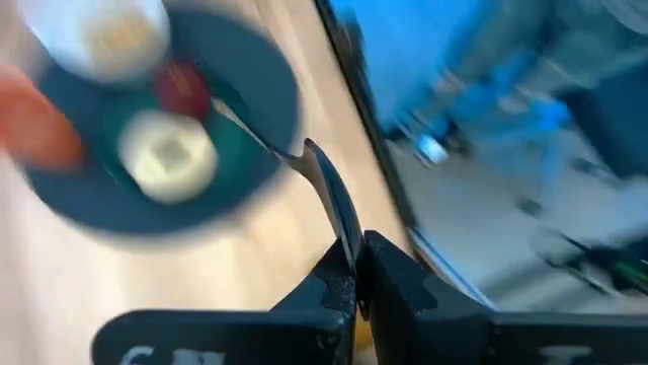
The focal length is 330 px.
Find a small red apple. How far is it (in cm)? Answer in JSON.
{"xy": [183, 95], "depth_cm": 39.3}
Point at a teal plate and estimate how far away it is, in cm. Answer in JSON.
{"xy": [95, 196], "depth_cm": 42.2}
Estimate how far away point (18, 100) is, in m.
0.34
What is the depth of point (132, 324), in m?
0.04
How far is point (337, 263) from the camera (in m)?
0.08
